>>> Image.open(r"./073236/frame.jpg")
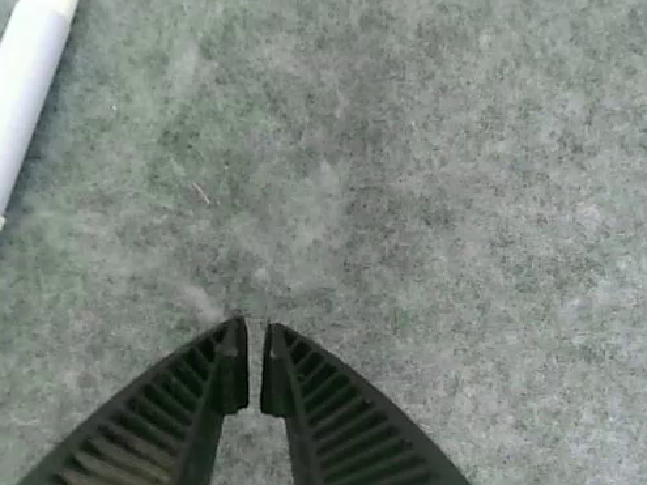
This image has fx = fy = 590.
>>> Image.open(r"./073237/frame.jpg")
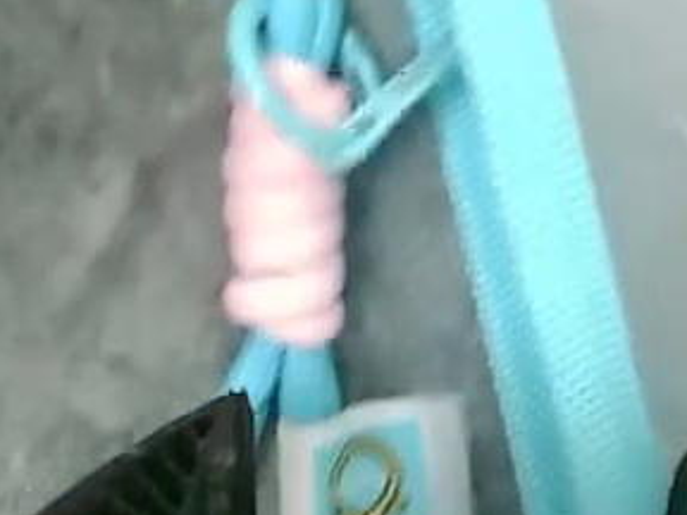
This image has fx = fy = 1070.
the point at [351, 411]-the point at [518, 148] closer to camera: The point at [518, 148]
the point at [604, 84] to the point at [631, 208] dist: 17 millimetres
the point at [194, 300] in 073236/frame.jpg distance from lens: 140 millimetres
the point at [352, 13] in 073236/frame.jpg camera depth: 164 millimetres
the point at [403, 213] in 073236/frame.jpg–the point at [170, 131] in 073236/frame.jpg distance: 65 millimetres
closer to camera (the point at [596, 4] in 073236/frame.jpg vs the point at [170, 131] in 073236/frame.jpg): The point at [170, 131] in 073236/frame.jpg
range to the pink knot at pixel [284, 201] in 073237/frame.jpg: 132 millimetres
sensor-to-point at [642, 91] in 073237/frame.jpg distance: 142 millimetres
